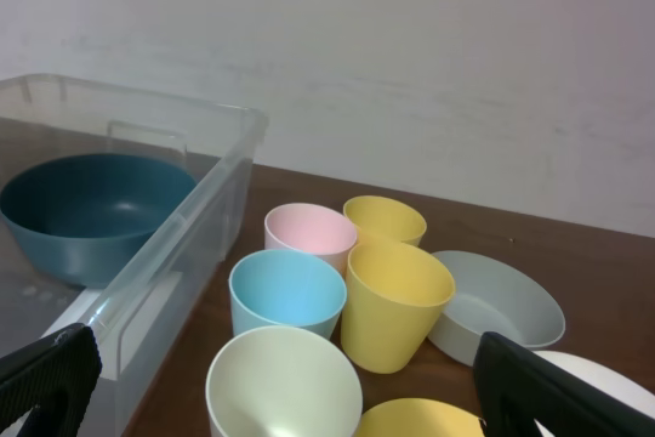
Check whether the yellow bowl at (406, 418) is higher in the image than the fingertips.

No.

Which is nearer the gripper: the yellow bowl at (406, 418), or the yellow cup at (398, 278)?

It would be the yellow bowl.

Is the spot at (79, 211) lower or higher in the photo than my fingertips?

The spot at (79, 211) is higher in the photo.

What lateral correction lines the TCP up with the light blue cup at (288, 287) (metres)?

About 0.005 m right, I think.

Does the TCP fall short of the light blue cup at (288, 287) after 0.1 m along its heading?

Yes

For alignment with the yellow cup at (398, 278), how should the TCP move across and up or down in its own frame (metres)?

The gripper should go 0.095 m right and 0.108 m down.

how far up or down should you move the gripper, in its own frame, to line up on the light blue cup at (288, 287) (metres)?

The gripper should go 0.100 m down.

